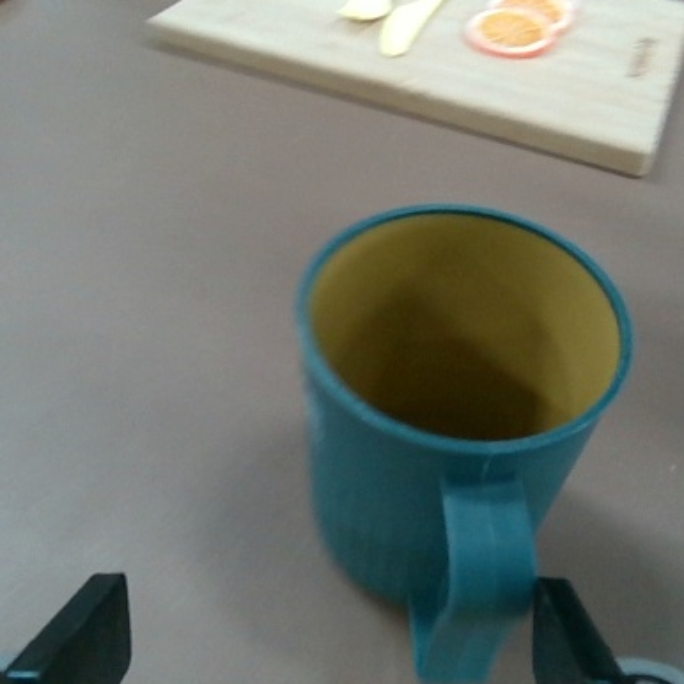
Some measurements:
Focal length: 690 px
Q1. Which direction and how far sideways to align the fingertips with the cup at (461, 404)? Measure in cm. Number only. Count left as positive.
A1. -4.0

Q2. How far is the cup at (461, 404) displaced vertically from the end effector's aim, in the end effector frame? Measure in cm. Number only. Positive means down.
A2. -4.0

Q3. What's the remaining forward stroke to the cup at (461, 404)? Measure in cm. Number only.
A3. 7.2

